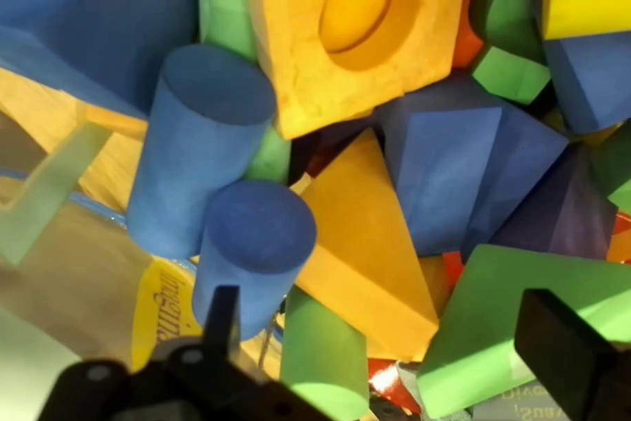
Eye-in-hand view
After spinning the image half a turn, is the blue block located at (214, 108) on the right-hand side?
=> yes
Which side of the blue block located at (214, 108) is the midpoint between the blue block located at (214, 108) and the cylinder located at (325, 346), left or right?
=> right
